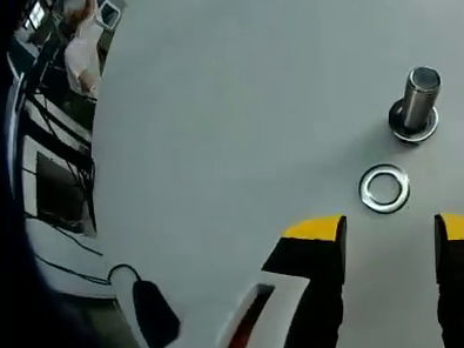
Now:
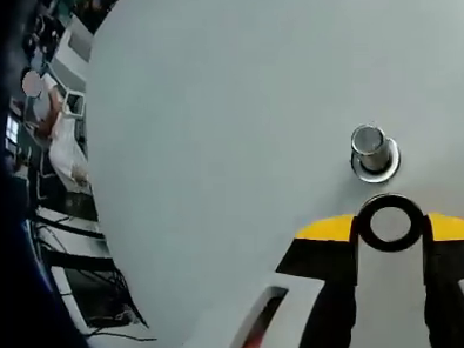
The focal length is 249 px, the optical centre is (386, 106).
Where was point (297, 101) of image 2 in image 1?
[349, 55]
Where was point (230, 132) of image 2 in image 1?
[272, 64]
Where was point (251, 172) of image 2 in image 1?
[280, 104]
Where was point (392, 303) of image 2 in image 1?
[379, 281]
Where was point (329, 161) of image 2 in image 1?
[363, 115]
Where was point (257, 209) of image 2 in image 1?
[272, 141]
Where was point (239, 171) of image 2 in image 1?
[267, 100]
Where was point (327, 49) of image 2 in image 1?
[388, 22]
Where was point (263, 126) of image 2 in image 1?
[308, 67]
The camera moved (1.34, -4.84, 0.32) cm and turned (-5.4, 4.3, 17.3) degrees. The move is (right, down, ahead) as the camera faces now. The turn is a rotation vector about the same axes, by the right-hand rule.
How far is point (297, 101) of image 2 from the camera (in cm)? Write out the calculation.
Match in image 1: (349, 55)
Lens distortion: small
Without the rotation = (349, 55) rotated by (5.4, -4.3, -17.3) degrees = (311, 46)
Shift in y = 46 - 101 = -55 px
Pixels from centre = 46 - 106 = -60 px
Depth = (focal length * move down - pixels from centre * move ahead) / shift = (249 * (-4.84) - (-60) * 0.32) / (-55) = (-1205.16 - (-19.2)) / (-55) = -1185.96 / (-55) = 21.6 cm
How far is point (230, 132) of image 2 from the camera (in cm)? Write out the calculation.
Match in image 1: (272, 64)
Lens distortion: too large to triangulate
Depth ≈ 20.6 cm
